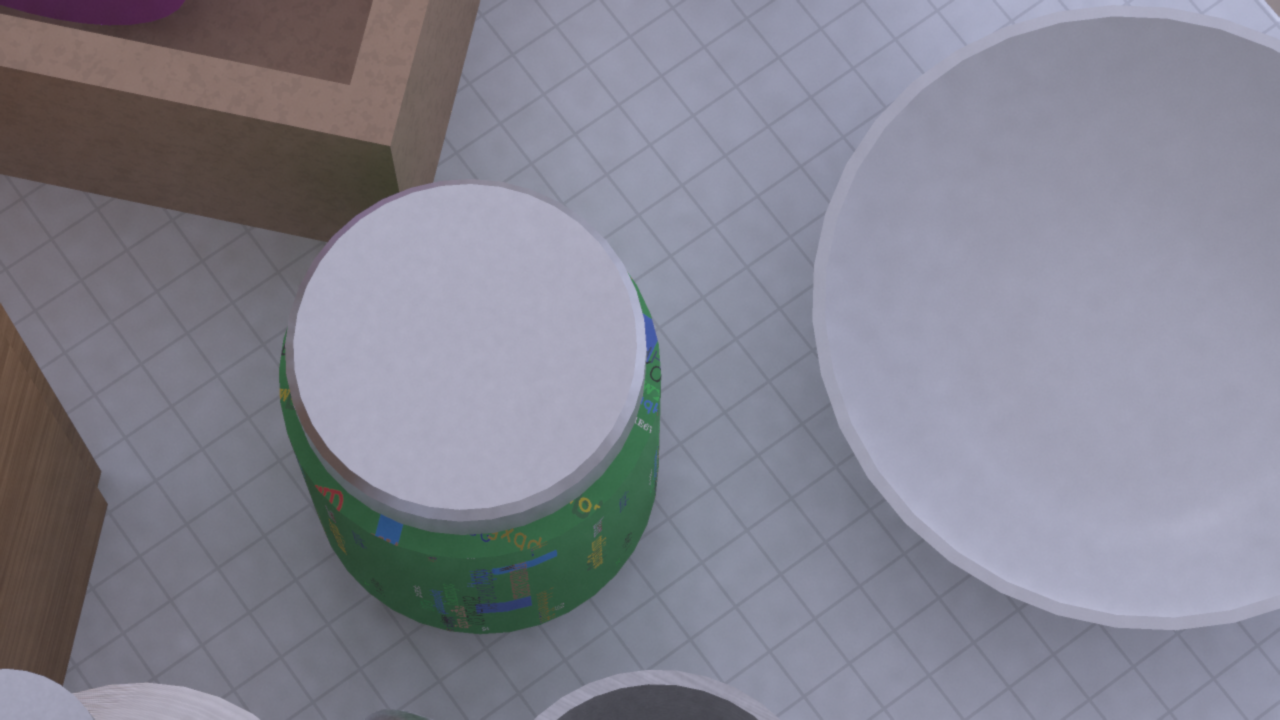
[INFO] distant one of the bowl at pixel (1073, 314), the jar at pixel (474, 404): The bowl.
[INFO] distant one of point (325, 375), point (669, 253): Point (669, 253).
[INFO] distance from camera to point (662, 414): 74 centimetres.
[INFO] range to point (240, 531): 73 centimetres.
[INFO] point (908, 154) distance from viewpoint: 74 centimetres.
